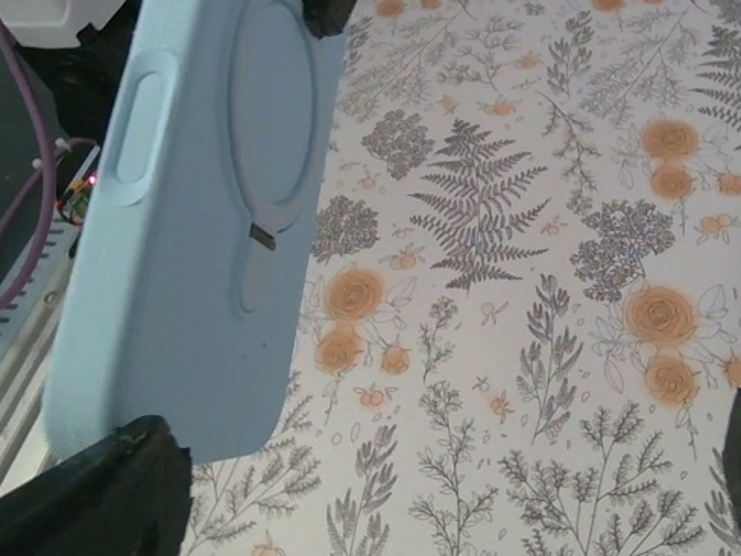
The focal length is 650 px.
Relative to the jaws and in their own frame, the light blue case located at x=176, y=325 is 4.8 cm left, 1.0 cm up and 1.5 cm forward.
